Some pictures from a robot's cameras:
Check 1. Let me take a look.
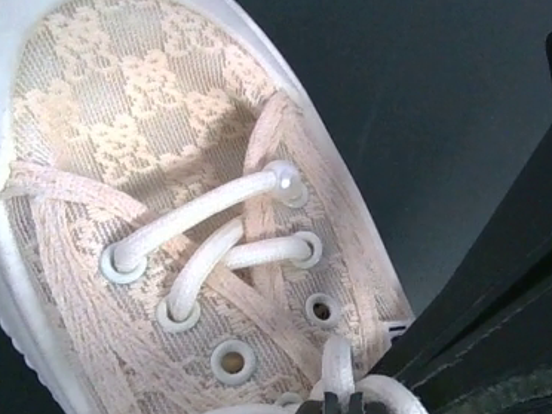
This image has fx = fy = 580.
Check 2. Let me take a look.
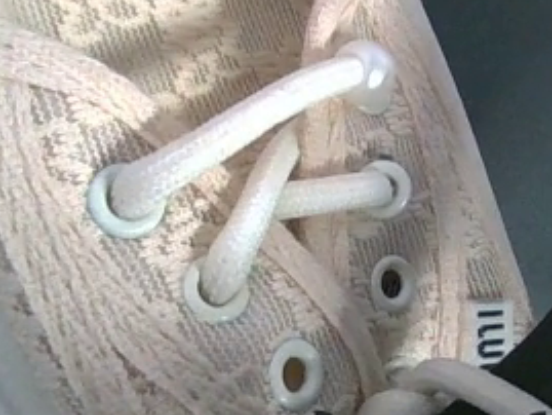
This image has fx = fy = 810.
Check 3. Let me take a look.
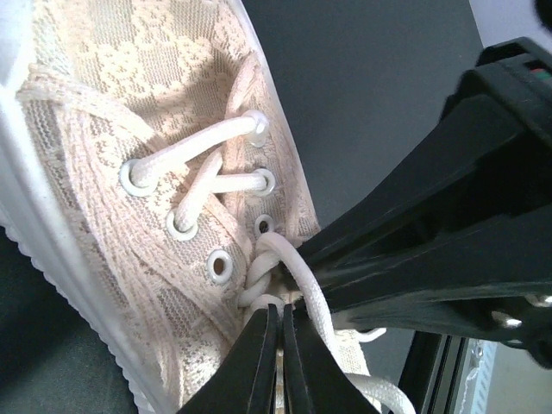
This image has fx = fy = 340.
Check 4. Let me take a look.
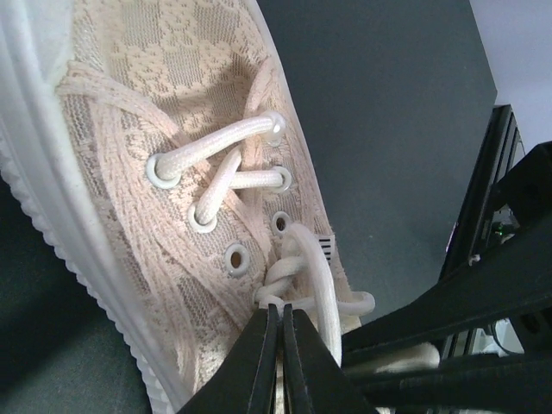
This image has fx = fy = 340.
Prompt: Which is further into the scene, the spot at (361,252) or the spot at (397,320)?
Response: It would be the spot at (361,252).

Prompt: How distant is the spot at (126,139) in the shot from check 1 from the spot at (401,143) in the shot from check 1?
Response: Just about 4.4 inches.

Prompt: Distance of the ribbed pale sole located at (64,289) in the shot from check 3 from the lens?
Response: It's roughly 3.3 inches from the lens.

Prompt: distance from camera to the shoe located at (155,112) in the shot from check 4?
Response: Depth: 3.3 inches.

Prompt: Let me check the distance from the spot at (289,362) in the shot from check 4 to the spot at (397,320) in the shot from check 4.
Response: Estimated: 1.4 inches.

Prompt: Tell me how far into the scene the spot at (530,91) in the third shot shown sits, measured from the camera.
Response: 3.6 inches or so.

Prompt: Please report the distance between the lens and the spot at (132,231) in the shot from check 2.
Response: 3.9 inches from the camera.

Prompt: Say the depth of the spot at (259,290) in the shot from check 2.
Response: 4.2 inches.

